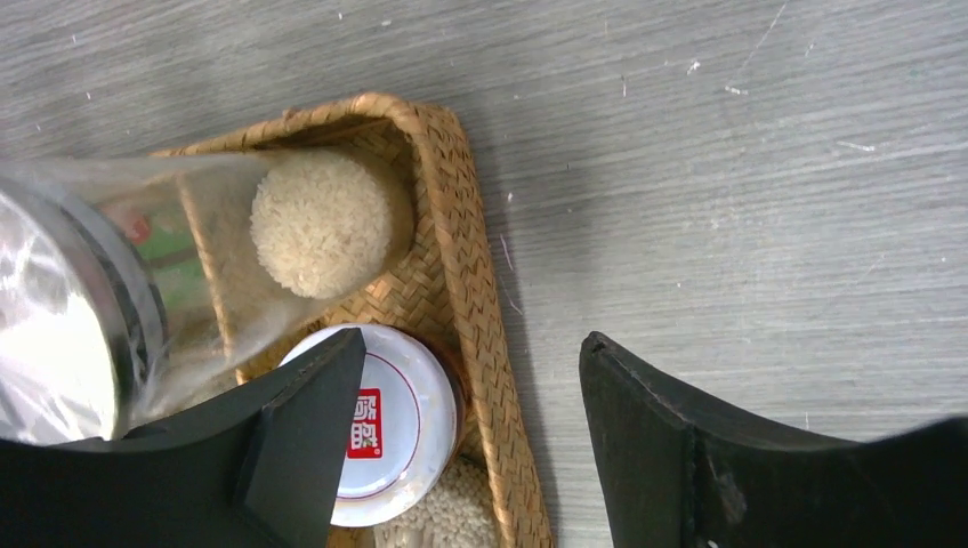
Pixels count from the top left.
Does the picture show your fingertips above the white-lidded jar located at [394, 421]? yes
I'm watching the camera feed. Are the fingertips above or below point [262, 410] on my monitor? above
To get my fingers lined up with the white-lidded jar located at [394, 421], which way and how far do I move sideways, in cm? left 2.5cm
